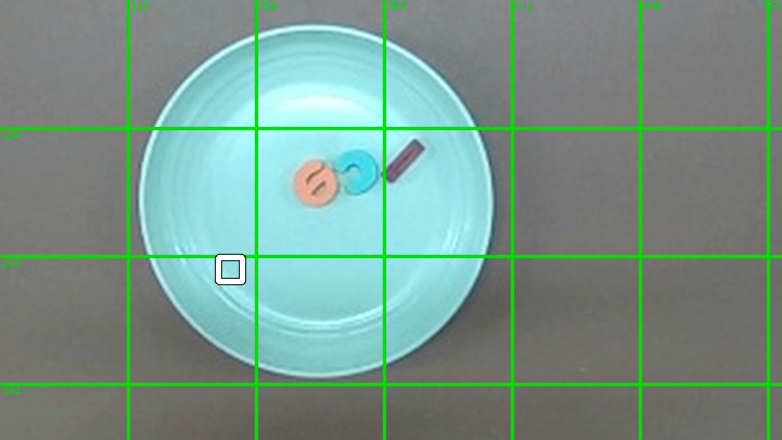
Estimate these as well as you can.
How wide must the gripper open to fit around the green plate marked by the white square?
19.8 cm.
